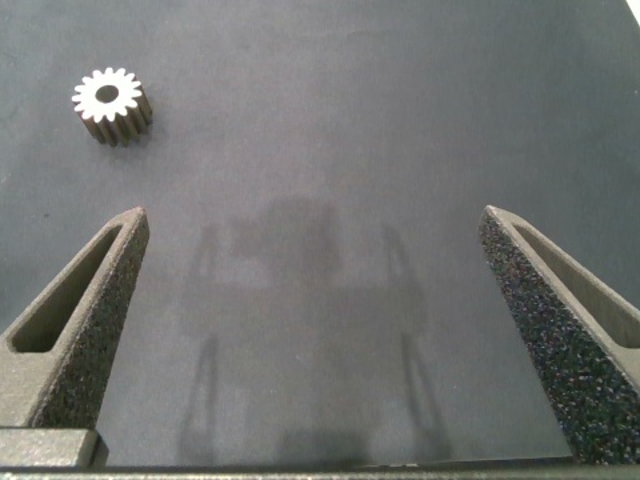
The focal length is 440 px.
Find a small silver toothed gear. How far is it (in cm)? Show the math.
Position in the image: (110, 99)
Edges: (93, 73), (135, 139)
Size in the image = √((135 - 93)² + (139 - 73)²) = 78 px
Real size ≈ 4.6 cm
Depth = focal length × real size / size in the image = 440 × 4.6 / 78 = 25.9 cm
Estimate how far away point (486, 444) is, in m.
0.211
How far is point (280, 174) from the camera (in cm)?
27.0
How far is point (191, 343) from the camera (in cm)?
23.0
